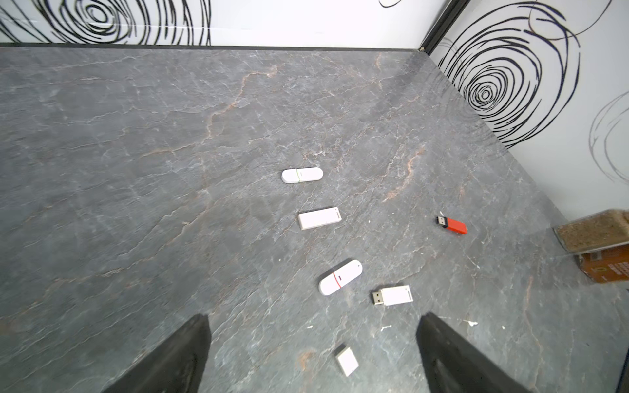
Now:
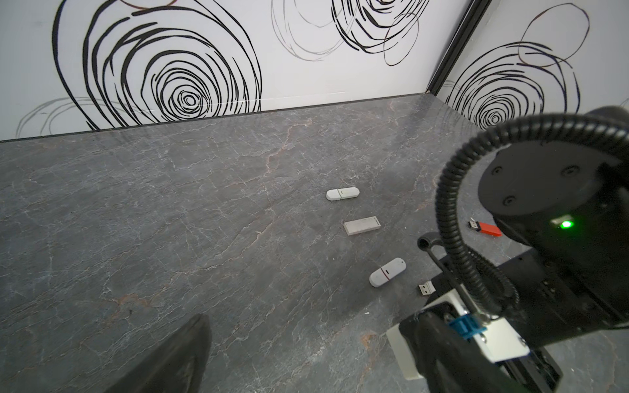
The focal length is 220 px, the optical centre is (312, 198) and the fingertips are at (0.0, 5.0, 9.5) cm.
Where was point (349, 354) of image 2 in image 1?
[282, 377]
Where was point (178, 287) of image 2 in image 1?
[56, 301]
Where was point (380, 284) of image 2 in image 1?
[330, 292]
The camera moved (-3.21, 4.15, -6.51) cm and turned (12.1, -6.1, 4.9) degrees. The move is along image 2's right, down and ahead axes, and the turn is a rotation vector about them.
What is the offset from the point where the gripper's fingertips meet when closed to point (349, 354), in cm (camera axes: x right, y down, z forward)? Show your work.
In image 1: (282, 377)
Lens distortion: small
Without the rotation = (282, 377) rotated by (-12.1, 6.1, -4.9) degrees = (323, 472)
Disparity in y = 472 - 354 = 118 px
Pixels from centre = 472 - 198 = 274 px
Depth = (focal length * move down - pixels from centre * move ahead) / disparity = (220 * 4.15 - 274 * (-6.51)) / 118 = (913 - (-1783.74)) / 118 = 2696.74 / 118 = 22.9 cm
Right of the camera ≈ 3.8 cm
Down from the camera ≈ 15.2 cm
From the fingertips = (right, down, depth) - fingertips = (3.8, 15.2, 22.9) - (0.0, 5.0, 9.5) = (3.8, 10.2, 13.4) cm
Between the fingers? no
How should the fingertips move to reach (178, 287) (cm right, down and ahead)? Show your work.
In image 1: (56, 301)
Lens distortion: small
Without the rotation = (56, 301) rotated by (-12.1, 6.1, -4.9) degrees = (88, 371)
Disparity in x = 88 - 178 = -90 px
Pixels from centre = 88 - 312 = -224 px
Depth = (focal length * move right - pixels from centre * move ahead) / disparity = (220 * (-3.21) - (-224) * (-6.51)) / (-90) = (-706.2 - 1458.24) / (-90) = -2164.44 / (-90) = 24.0 cm
Right of the camera ≈ -14.6 cm
Down from the camera ≈ 9.1 cm
From the fingertips = (right, down, depth) - fingertips = (-14.6, 9.1, 24.0) - (0.0, 5.0, 9.5) = (-14.6, 4.1, 14.5) cm
Between the fingers? no
